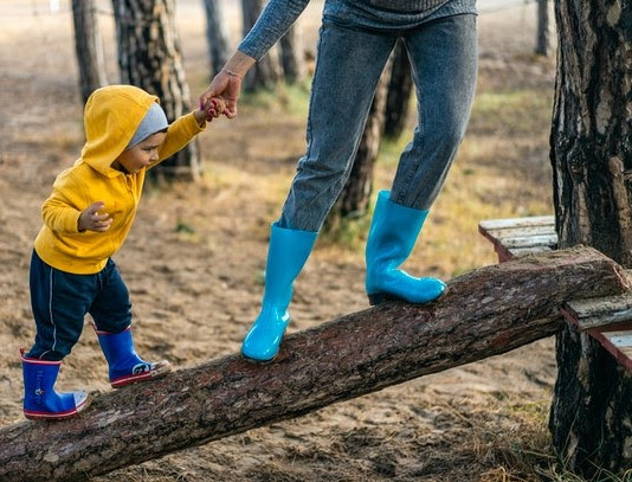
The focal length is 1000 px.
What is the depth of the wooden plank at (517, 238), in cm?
407.4
